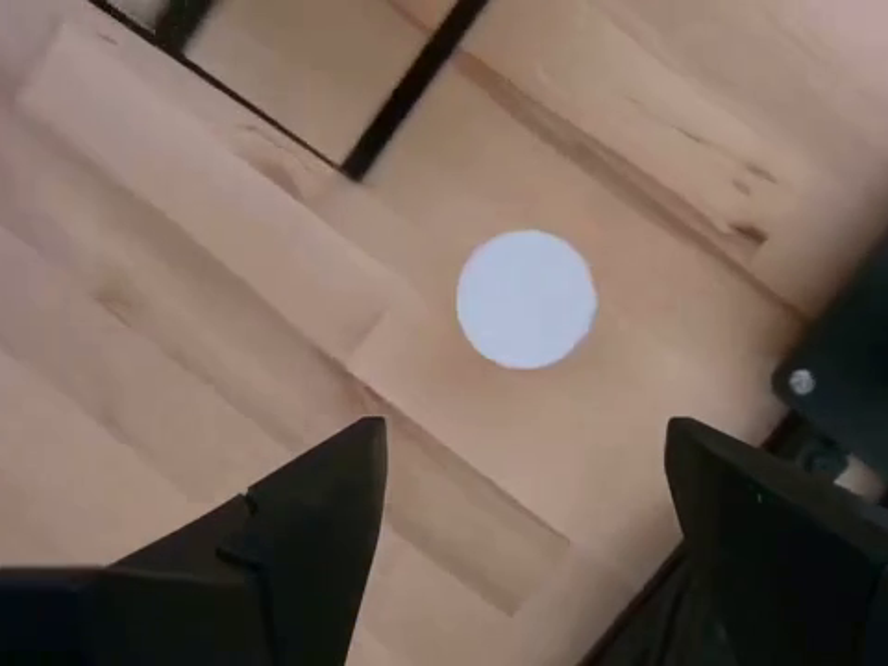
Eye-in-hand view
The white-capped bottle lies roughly 4 inches from the fingertips.
